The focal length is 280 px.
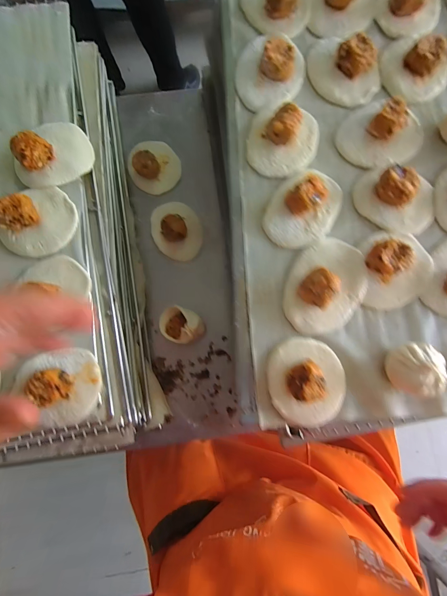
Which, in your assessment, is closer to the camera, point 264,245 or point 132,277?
point 264,245

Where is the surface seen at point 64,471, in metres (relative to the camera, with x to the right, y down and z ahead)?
(-0.759, 0.833, 1.269)

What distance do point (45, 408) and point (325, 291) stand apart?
1.094ft

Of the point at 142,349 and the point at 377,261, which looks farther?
the point at 142,349

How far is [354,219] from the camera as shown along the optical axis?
34.4 cm

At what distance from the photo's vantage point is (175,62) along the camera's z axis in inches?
46.31

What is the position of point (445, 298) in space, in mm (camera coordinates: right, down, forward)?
(256, 2, 319)

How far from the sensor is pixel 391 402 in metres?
0.297

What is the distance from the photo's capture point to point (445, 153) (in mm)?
364

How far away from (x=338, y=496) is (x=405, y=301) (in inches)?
11.33

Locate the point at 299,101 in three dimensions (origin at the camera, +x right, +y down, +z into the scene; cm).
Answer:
(9.8, -25.2, 37.4)

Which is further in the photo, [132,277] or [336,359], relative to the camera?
[132,277]

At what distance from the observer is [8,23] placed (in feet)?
1.367

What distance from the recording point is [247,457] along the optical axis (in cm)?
45.9

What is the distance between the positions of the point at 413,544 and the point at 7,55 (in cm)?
93.2

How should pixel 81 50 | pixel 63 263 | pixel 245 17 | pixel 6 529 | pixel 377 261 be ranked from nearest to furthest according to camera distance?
pixel 377 261
pixel 63 263
pixel 245 17
pixel 81 50
pixel 6 529

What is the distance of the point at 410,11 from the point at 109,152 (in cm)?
44.4

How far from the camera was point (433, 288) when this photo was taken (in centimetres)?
32.0

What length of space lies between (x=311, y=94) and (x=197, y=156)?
21.0cm

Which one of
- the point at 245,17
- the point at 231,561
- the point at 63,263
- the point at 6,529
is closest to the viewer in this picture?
the point at 231,561

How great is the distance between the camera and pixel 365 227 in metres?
0.343

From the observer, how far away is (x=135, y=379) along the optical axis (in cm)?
38.7

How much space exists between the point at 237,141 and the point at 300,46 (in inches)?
6.90
